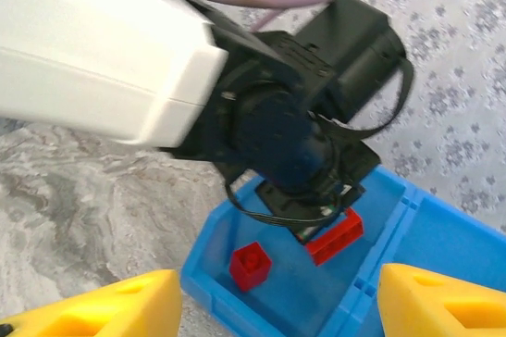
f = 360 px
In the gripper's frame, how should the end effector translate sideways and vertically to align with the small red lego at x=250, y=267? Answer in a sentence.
To line the gripper up with the small red lego at x=250, y=267 in its own frame, it should move 2.7 cm left and 21.4 cm down.
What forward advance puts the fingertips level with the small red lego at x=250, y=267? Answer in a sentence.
Only counting the approach direction, the small red lego at x=250, y=267 is forward of the fingertip plane by 23.0 cm.
